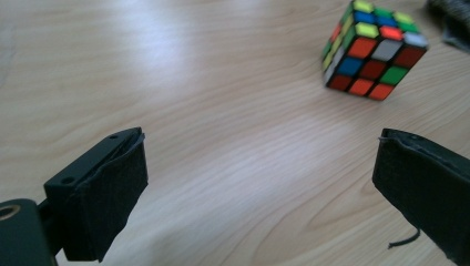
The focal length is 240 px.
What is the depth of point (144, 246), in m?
0.124
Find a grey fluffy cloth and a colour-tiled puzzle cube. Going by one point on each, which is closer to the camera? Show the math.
Grey fluffy cloth: pixel (455, 28), depth: about 33.0 cm
Colour-tiled puzzle cube: pixel (376, 47), depth: about 18.4 cm
Depths: 18.4 < 33.0
Answer: colour-tiled puzzle cube
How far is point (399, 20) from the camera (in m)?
0.197
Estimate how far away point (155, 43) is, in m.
0.226
